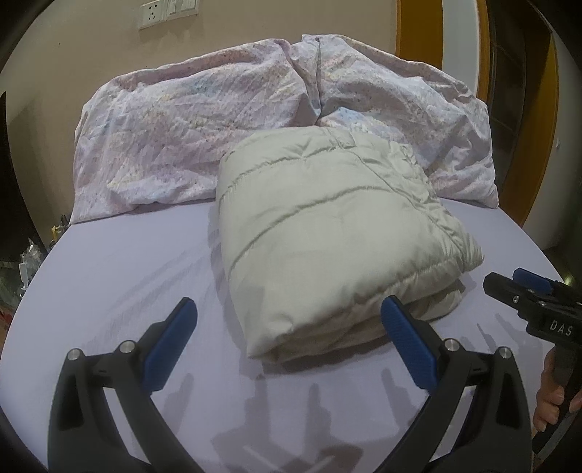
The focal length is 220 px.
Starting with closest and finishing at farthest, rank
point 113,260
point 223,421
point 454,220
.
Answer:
point 223,421 < point 454,220 < point 113,260

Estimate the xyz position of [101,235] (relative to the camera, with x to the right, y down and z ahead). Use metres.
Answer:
(-0.337, -0.003, 0.294)

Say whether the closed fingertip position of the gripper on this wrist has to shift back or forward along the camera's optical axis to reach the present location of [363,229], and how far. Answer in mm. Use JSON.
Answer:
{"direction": "forward", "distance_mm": 25}

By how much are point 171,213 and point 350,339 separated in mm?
343

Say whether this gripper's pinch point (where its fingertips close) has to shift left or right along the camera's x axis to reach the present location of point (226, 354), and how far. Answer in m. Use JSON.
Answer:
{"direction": "left", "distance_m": 0.057}

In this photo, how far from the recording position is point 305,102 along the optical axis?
0.373 metres

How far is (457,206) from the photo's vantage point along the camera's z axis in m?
0.429

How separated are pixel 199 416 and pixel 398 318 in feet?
0.545

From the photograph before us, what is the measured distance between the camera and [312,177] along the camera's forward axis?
20.7 centimetres

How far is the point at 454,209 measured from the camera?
413 mm

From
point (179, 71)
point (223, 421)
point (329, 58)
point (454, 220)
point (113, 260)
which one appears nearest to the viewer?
point (223, 421)

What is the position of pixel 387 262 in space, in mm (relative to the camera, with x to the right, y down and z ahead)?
(64, 17, 137)

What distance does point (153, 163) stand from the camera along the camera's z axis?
0.343 m

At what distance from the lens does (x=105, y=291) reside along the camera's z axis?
20.7 cm

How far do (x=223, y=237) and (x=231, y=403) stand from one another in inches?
6.24

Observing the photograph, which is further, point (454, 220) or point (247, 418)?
point (454, 220)

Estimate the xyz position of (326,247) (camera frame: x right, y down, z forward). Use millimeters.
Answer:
(25, 7, 151)

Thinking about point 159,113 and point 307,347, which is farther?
point 159,113

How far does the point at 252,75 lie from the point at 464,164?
527mm

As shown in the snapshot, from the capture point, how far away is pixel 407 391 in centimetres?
14.5

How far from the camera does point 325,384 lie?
158 millimetres

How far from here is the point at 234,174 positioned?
0.250 meters

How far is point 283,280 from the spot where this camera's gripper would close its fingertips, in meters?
0.018

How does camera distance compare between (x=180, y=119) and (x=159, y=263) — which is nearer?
(x=159, y=263)

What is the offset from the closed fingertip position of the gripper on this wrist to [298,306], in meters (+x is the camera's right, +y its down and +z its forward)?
(0.005, 0.007, 0.001)

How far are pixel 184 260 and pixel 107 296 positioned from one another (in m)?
0.119

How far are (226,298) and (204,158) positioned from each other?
255 mm
